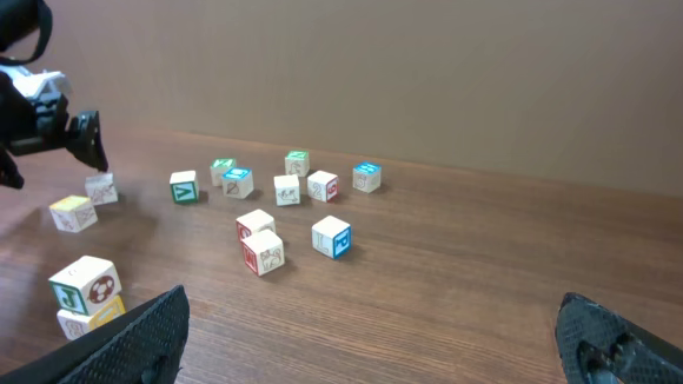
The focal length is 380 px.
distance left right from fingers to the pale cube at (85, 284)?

left: 212 mm

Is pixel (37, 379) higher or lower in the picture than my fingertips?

lower

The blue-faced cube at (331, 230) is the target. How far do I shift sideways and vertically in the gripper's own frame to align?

left: 45 mm / down: 151 mm

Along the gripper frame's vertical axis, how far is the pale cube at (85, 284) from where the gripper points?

down: 120 mm

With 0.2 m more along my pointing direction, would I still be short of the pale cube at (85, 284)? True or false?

false

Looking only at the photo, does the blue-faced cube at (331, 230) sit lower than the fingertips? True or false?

false

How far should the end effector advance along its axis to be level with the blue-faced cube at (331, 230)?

265 mm

